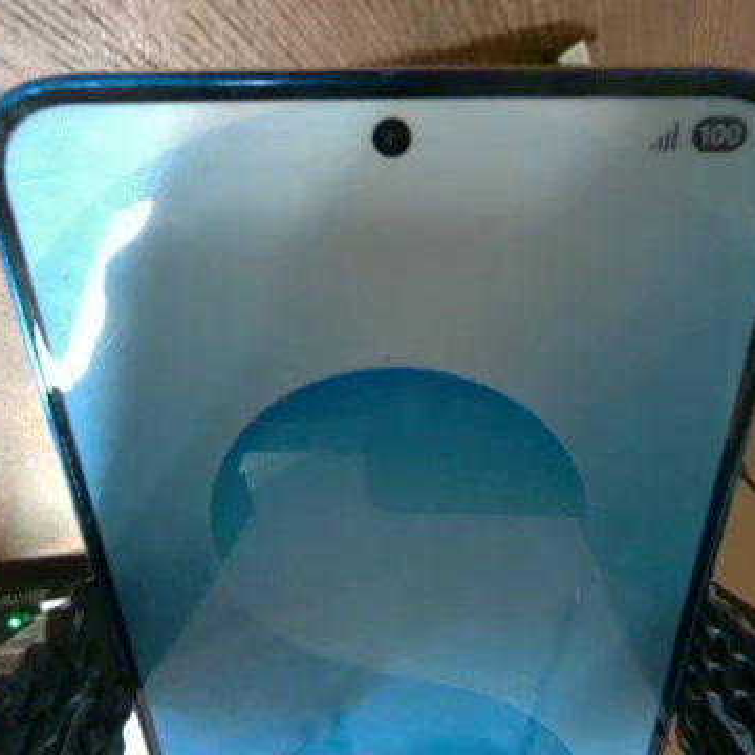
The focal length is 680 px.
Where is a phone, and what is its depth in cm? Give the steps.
Location: (399, 286)
Endpoints: (49, 411), (751, 411)
Size in the image = 751 − 49 = 702 px
Real size ≈ 7.6 cm
Depth = focal length × real size / size in the image = 680 × 7.6 / 702 = 7.4 cm
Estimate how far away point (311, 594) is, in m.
0.086
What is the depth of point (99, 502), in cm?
8.0
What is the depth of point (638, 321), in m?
0.069
